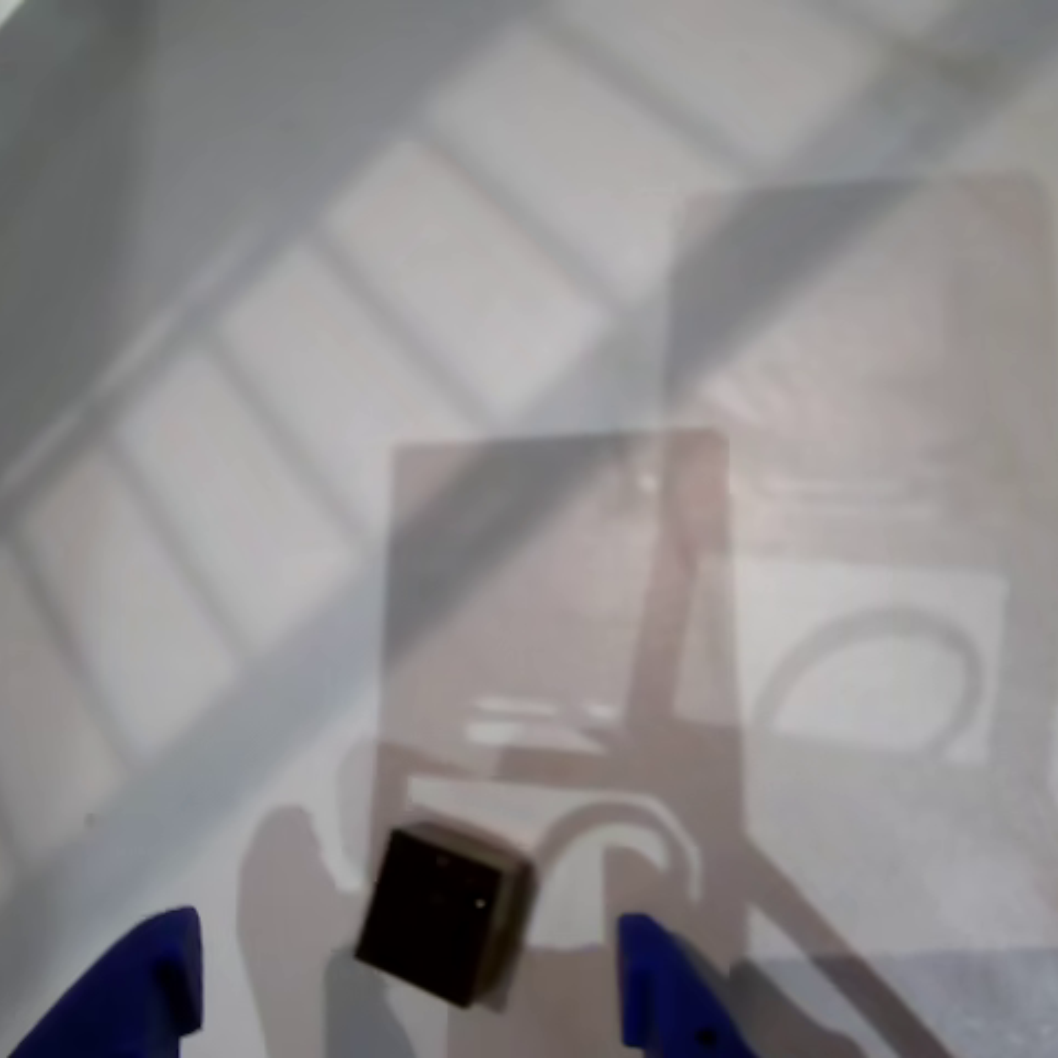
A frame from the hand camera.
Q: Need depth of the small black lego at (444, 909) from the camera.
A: Around 9 centimeters.
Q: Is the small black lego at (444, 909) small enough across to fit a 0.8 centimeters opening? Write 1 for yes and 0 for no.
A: 0
